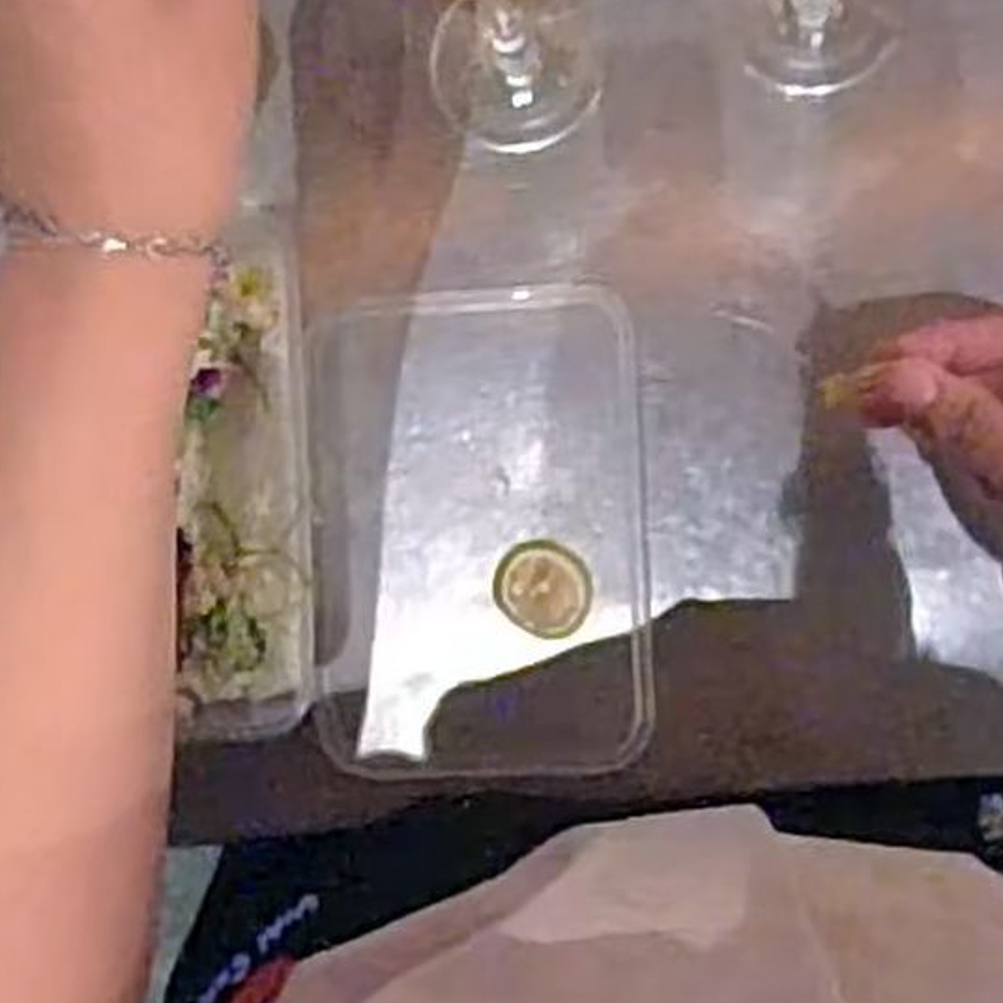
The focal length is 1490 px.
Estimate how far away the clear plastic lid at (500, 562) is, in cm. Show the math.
Endpoints: (479, 292), (479, 783)
Actual size ~ 18.2 cm
Size in pixels = 783 - 292 = 491 px
Distance = focal length * actual size / size in pixels = 1490 * 18.2 / 491 = 55.2 cm
